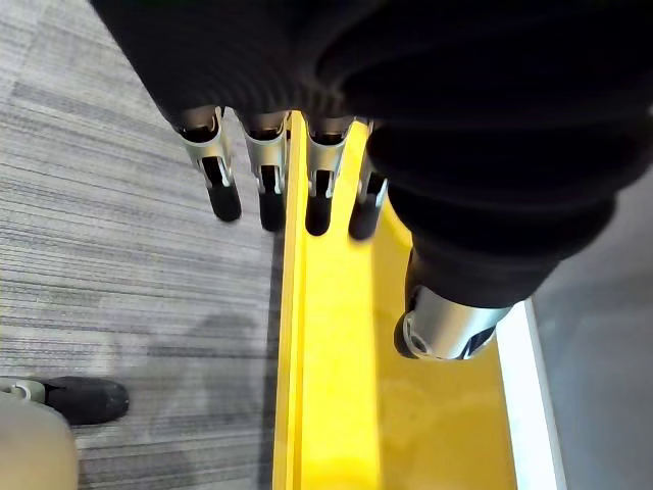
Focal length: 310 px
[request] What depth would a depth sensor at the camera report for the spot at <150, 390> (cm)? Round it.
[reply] 49 centimetres.
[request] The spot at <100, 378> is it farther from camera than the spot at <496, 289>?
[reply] Yes.
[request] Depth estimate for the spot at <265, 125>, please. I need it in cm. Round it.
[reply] 12 centimetres.
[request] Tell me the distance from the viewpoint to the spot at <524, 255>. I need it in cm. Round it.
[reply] 6 centimetres.
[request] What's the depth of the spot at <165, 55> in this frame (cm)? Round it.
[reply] 6 centimetres.
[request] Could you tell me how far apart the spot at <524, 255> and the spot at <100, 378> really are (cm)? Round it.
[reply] 60 centimetres.
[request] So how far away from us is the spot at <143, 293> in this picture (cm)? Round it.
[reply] 52 centimetres.
